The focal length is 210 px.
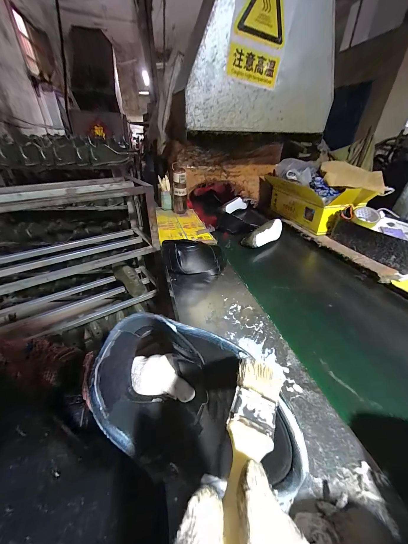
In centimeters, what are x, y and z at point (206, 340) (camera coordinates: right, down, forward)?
(0.3, 7.9, 24.1)

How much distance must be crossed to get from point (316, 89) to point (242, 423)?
1112mm

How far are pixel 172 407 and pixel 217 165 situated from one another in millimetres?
1100

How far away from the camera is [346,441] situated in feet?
1.040

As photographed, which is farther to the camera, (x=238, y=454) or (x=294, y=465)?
(x=294, y=465)

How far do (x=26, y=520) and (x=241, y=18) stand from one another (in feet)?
3.597

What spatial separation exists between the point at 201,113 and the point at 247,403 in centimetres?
89.6

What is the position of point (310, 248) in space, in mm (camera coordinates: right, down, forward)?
(468, -103, 922)

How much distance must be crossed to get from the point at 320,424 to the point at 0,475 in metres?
0.394

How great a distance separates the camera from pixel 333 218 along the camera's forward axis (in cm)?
90.5

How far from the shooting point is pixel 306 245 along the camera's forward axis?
944mm

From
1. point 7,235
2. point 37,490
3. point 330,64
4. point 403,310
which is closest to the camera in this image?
point 37,490

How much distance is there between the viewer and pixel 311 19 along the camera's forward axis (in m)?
0.689

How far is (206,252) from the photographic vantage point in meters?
0.618

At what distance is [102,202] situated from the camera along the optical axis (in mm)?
1127

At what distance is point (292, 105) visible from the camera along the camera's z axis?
2.692 feet

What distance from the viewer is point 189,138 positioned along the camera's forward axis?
0.972m

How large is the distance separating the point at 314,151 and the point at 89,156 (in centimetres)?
153.4

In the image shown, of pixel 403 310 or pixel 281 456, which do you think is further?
pixel 403 310

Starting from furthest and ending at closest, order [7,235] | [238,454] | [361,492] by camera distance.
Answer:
[7,235]
[361,492]
[238,454]

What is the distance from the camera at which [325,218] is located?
2.991 ft

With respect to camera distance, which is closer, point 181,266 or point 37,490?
point 37,490

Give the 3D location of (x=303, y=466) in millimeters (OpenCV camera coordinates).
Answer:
(89, 175, 189)
